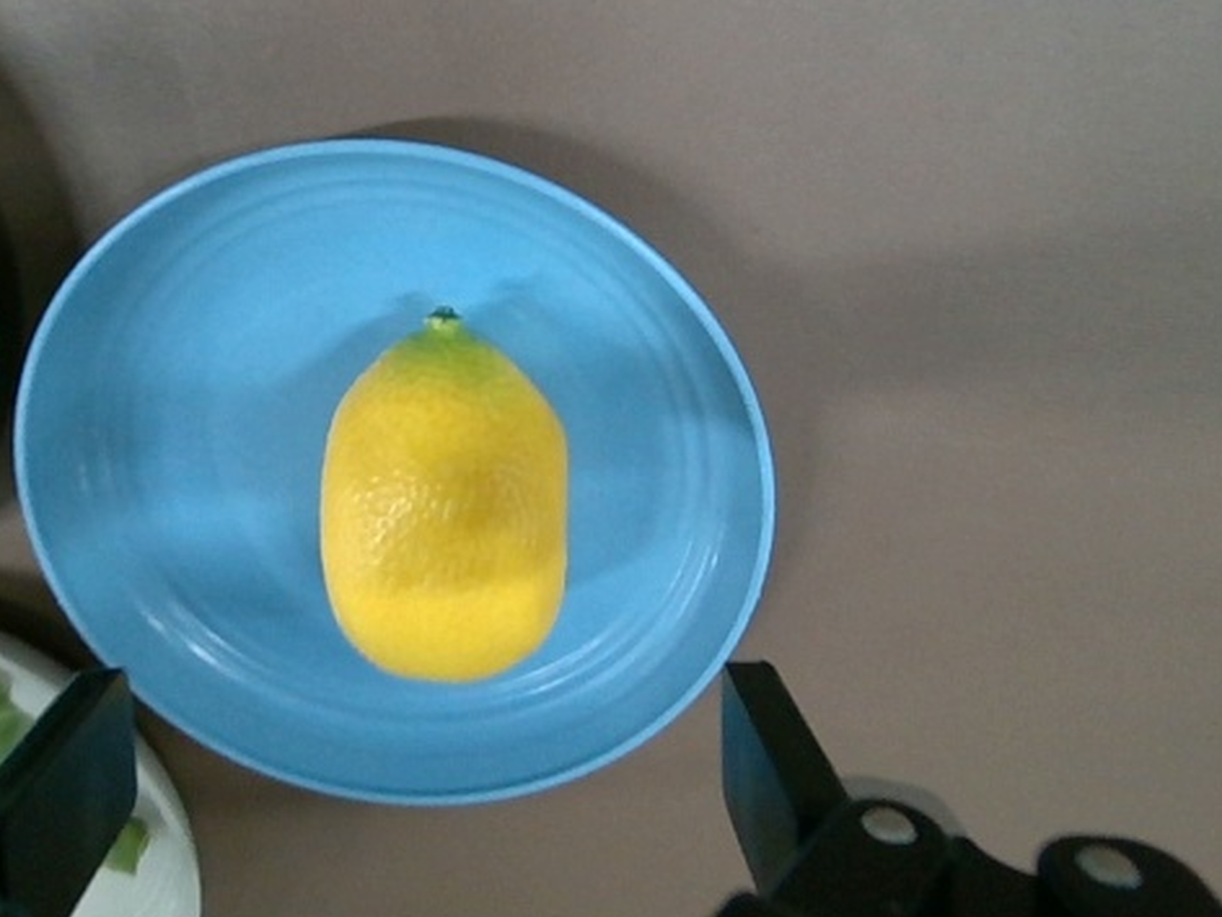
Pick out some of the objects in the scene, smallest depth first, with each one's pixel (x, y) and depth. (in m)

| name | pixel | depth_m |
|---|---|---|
| yellow lemon | [444, 477] | 0.219 |
| blue plate | [179, 389] | 0.273 |

